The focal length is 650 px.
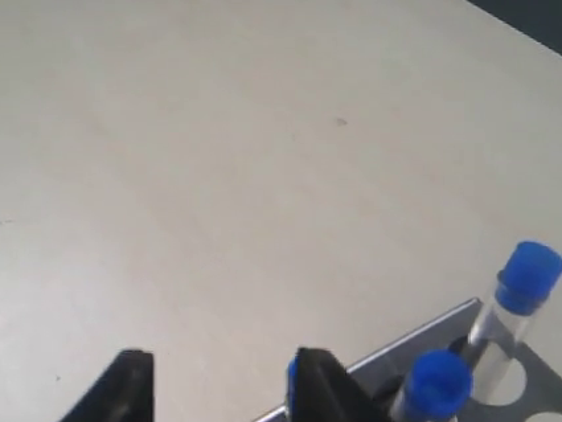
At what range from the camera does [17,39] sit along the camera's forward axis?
43.3 cm

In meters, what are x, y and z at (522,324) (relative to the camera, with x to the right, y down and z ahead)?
(0.060, 0.029, 0.170)

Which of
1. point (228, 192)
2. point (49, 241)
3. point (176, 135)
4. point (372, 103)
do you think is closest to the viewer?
point (49, 241)

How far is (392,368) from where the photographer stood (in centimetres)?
17.5

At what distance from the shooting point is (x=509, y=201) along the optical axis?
364 millimetres

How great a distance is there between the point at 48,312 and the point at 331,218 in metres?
0.15

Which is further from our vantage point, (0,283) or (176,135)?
(176,135)

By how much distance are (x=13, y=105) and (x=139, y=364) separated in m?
0.32

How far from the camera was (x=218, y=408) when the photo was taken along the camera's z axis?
0.26 metres

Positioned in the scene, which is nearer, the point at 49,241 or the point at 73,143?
the point at 49,241

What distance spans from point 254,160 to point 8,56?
18.6 cm

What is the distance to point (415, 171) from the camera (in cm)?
37.5

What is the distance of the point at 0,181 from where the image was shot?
334 millimetres

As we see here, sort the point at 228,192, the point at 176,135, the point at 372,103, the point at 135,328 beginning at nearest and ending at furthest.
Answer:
1. the point at 135,328
2. the point at 228,192
3. the point at 176,135
4. the point at 372,103

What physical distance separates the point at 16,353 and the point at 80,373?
2.9cm

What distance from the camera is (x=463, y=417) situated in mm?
168

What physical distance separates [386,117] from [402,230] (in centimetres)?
9.9

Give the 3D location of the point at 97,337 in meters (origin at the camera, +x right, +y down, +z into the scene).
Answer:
(-0.078, 0.054, 0.272)

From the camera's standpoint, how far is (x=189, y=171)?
1.165 feet

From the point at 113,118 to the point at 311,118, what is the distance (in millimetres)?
120

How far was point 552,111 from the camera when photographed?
16.99 inches

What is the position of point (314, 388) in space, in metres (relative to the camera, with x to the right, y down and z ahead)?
(0.005, 0.027, 0.101)

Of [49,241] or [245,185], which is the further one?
[245,185]
